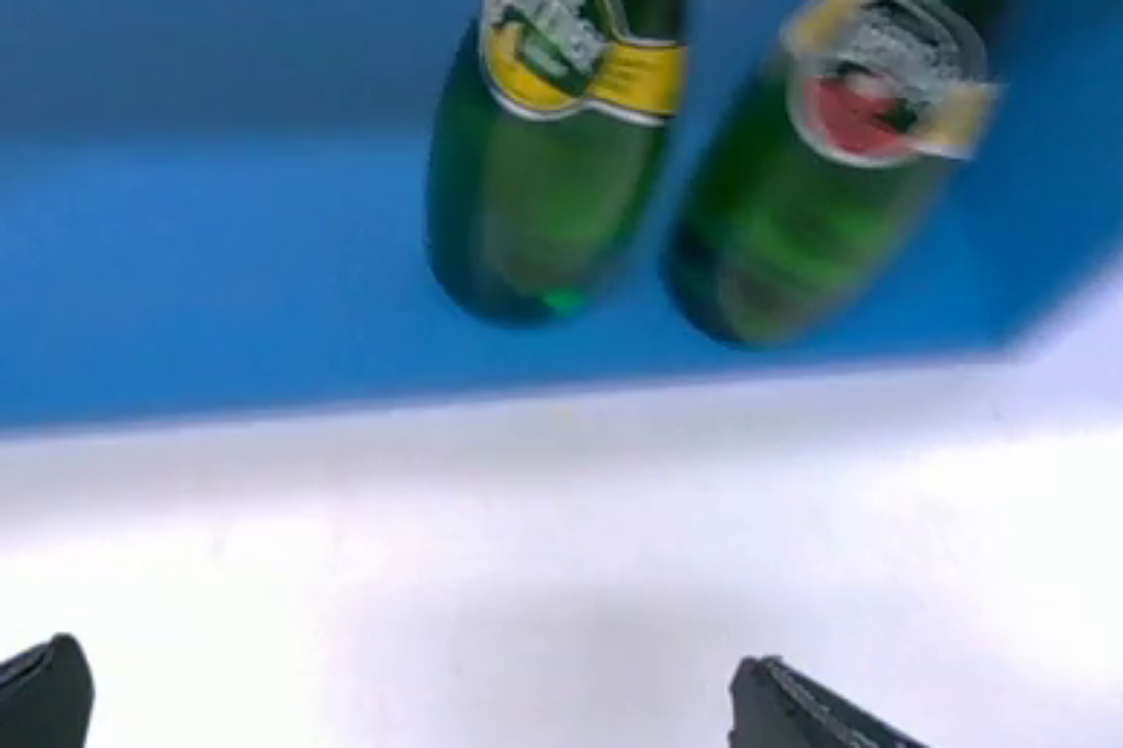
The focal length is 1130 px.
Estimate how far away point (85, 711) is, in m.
0.150
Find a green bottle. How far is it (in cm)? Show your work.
Position in the image: (561, 90)
Edge pixels: (459, 43), (676, 105)
Apparent span = √((676 - 459)² + (105 - 43)²) = 226 px
Actual span ≈ 6.2 cm
Distance = focal length × actual span / apparent span = 1130 × 6.2 / 226 = 31.0 cm
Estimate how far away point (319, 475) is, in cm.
37.1
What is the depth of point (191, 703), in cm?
34.1
